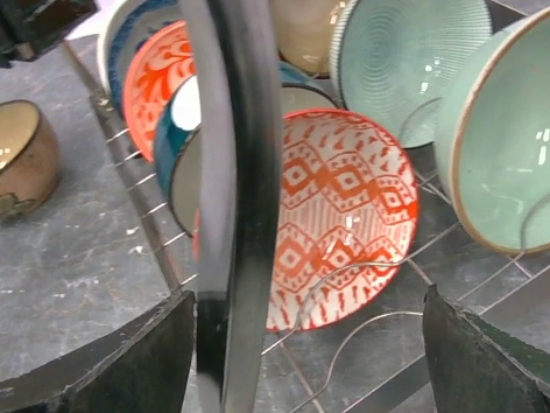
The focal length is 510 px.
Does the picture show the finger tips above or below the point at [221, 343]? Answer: above
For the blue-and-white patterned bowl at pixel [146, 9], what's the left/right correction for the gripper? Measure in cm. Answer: 11.3 left
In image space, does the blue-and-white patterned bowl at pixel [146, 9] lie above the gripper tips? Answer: yes
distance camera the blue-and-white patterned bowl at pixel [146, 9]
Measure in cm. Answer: 34.4
